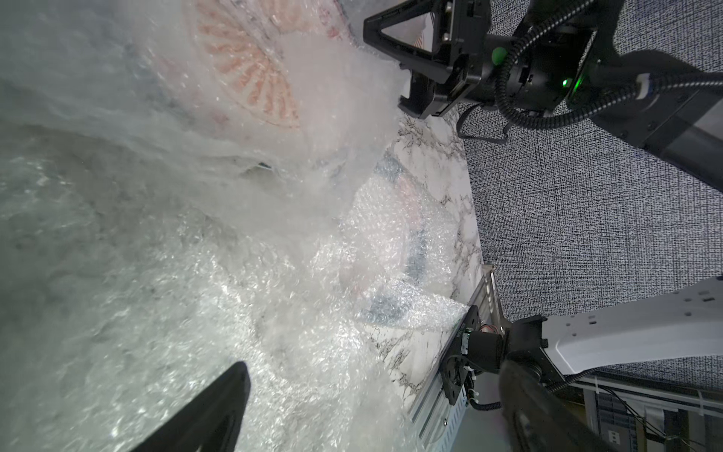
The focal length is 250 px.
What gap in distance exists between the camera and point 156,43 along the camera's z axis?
0.14 meters

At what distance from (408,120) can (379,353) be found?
0.31m

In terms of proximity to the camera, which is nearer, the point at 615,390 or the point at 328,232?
the point at 328,232

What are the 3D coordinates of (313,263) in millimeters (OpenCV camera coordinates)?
(-48, 27, 221)

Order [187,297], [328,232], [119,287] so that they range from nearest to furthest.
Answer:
[119,287], [187,297], [328,232]

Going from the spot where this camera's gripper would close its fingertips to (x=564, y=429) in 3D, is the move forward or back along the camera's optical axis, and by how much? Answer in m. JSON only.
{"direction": "back", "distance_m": 0.032}

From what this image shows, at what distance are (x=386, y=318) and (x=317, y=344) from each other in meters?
0.08

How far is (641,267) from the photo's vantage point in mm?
534

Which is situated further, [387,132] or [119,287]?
[387,132]

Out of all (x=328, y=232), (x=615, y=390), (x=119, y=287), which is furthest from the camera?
(x=615, y=390)

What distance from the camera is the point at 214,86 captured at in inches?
6.55

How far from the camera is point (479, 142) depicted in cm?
63.9

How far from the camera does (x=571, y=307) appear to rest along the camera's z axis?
0.62 metres

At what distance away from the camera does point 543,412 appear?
70mm

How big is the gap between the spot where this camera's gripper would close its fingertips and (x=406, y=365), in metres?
0.26

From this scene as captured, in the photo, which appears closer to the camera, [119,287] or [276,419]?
[119,287]

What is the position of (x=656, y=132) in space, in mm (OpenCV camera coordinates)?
(235, -75, 206)

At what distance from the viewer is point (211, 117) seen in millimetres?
163

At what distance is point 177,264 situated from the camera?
14.3 centimetres

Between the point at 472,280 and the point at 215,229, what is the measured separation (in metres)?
0.53

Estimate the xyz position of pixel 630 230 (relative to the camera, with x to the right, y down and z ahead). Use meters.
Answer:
(0.548, 0.001, 0.529)

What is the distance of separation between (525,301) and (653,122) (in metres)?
0.57

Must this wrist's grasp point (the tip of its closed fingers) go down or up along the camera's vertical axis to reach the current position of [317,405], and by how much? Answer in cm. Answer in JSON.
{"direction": "down", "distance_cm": 8.7}

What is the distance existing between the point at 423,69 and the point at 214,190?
0.18 m

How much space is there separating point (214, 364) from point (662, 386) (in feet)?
2.93

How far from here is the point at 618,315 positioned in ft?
1.03

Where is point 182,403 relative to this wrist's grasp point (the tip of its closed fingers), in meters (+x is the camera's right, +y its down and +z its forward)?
(-0.103, 0.040, 0.044)
